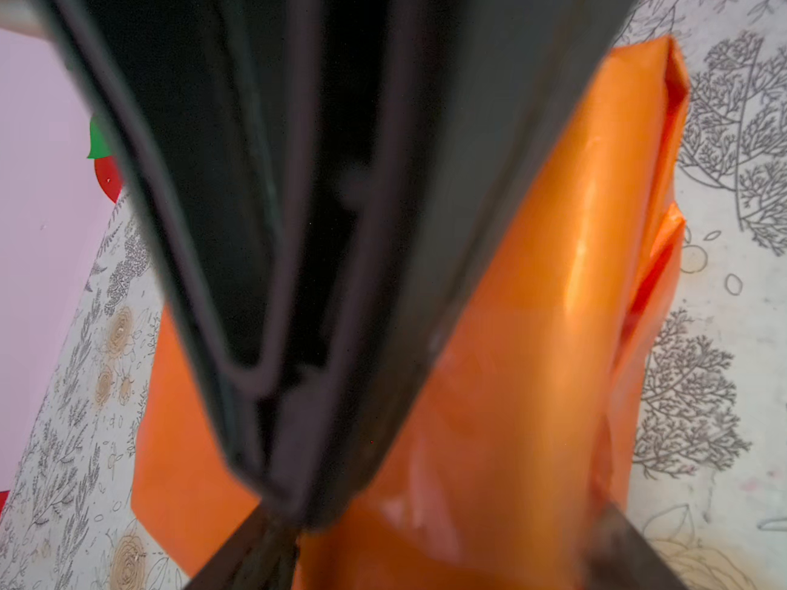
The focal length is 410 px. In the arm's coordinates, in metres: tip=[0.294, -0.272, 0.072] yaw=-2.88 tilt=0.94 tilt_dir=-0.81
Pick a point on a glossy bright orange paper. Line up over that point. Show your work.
Glossy bright orange paper: pixel (510, 455)
Spot straight below the gripper: (435, 506)
Offset right in the picture ≈ 0.027 m
Offset up in the picture ≈ 0.011 m
Picture right, in the arm's axes = (cos(yaw), sin(yaw)) = (cos(-2.88), sin(-2.88)) = (-0.966, -0.259)
Picture up, in the arm's axes = (-sin(yaw), cos(yaw)) = (0.259, -0.966)
Move = offset right × picture right + offset up × picture up = 0.027 × (-0.966, -0.259) + 0.011 × (0.259, -0.966) = (-0.023, -0.018) m
Target = tip + move = (0.294, -0.272) + (-0.023, -0.018) = (0.271, -0.290) m
Distance to move = √((-0.023)² + (-0.018)²) = 0.029 m
Lined up already (within 0.02 m)? 0.029 ≥ 0.02, so no
